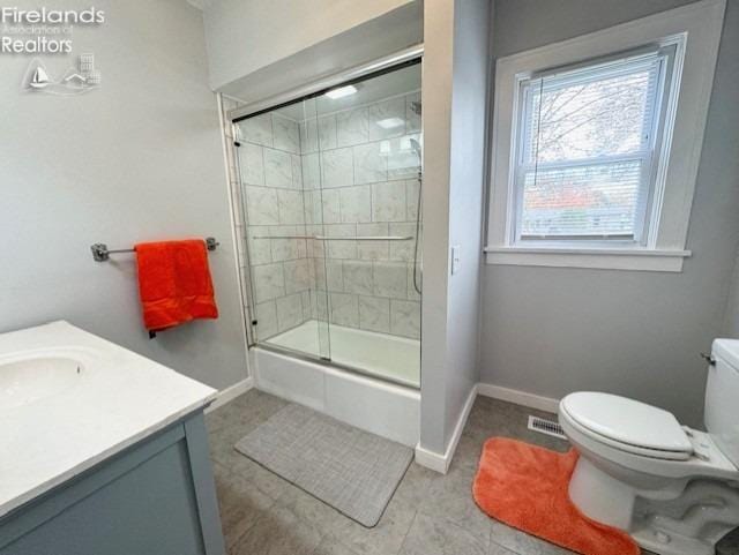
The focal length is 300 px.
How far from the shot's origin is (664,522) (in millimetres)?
1109

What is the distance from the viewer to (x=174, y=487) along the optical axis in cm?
70

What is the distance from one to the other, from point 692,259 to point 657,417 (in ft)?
2.60

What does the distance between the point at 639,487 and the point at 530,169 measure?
1.55m

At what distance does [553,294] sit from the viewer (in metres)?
1.73

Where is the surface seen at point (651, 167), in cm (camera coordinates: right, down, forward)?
(140, -54, 147)

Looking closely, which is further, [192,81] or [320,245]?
[320,245]

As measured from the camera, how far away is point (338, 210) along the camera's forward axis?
2.51 m

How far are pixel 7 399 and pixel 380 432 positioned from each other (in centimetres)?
149

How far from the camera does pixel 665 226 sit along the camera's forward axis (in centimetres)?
144

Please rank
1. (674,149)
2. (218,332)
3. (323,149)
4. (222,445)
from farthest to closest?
(323,149), (218,332), (222,445), (674,149)

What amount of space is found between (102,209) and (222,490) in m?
1.46

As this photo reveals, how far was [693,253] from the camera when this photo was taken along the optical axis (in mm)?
1395

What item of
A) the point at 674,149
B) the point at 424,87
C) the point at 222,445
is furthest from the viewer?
the point at 222,445

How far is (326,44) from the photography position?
4.56 ft

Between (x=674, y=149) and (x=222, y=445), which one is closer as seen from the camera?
(x=674, y=149)

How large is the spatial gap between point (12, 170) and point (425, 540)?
2.19 metres

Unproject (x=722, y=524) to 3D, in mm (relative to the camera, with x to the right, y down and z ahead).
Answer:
(1242, 870, 1045)

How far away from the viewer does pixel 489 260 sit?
1874mm

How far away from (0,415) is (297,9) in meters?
1.81

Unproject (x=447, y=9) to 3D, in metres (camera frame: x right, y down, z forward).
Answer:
(0.28, -0.95, 1.06)

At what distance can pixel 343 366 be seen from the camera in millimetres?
1839
